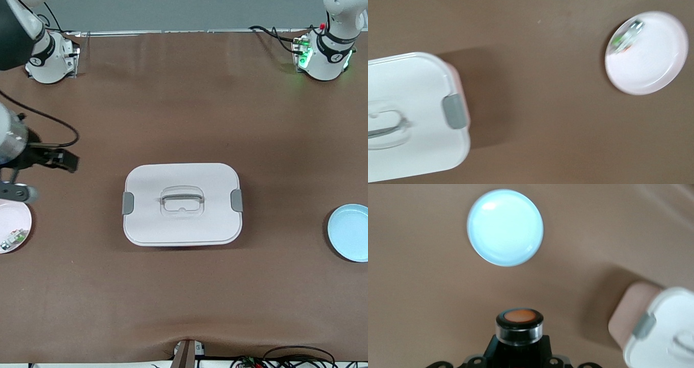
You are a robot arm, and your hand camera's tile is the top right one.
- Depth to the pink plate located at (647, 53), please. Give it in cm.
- 51.9 centimeters.
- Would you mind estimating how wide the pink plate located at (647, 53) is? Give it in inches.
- 8.0 inches.
